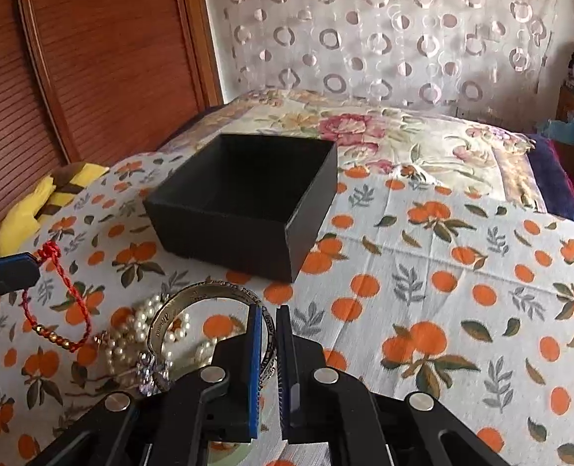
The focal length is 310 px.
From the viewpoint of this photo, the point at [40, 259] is 0.142 m away.
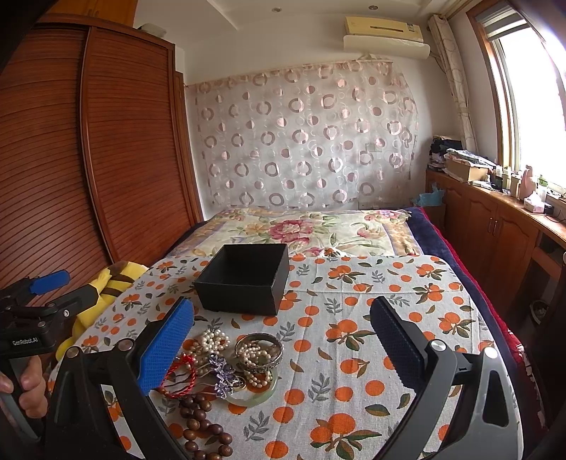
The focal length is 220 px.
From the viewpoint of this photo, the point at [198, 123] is 2.045 m away.
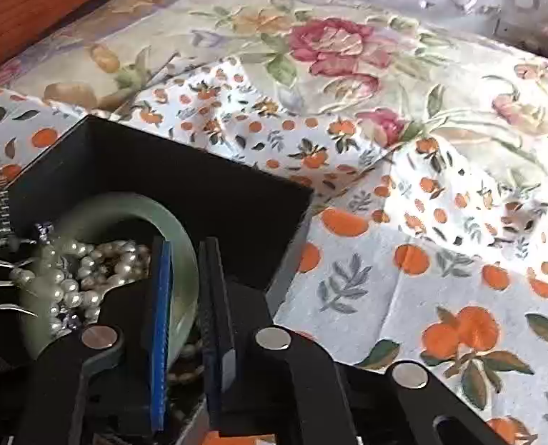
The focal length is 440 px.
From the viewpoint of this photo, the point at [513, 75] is 0.949 m away.
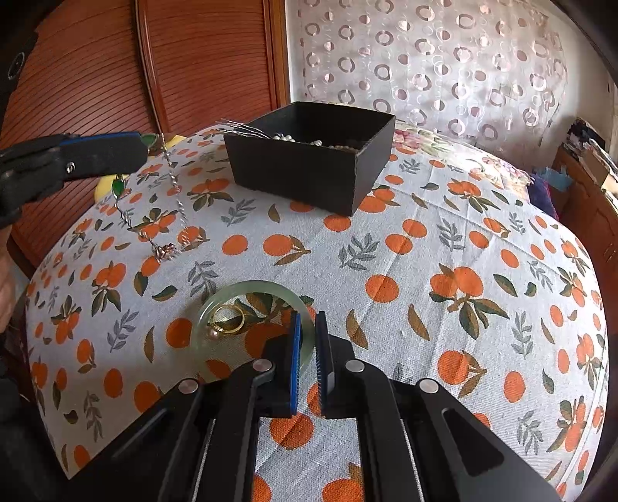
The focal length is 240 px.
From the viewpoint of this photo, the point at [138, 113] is 0.576 m away.
